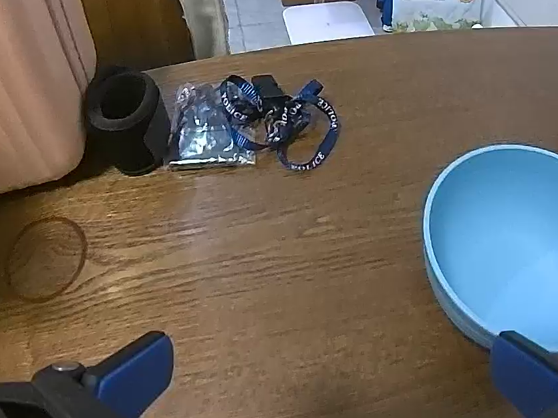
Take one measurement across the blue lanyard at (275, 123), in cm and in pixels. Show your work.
Real size ≈ 9.1 cm
Edge pixels: (230, 120), (340, 128)
Size in the image = √((340 − 230)² + (128 − 120)²) = 110 px
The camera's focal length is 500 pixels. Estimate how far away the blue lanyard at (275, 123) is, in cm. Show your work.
Depth = focal length × real size / size in the image = 500 × 9.1 / 110 = 41.4 cm
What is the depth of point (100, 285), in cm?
32.6
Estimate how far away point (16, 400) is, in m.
0.075
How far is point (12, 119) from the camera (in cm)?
29.5
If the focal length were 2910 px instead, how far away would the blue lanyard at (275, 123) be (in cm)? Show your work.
Depth = focal length × real size / size in the image = 2910 × 9.1 / 110 = 240.7 cm
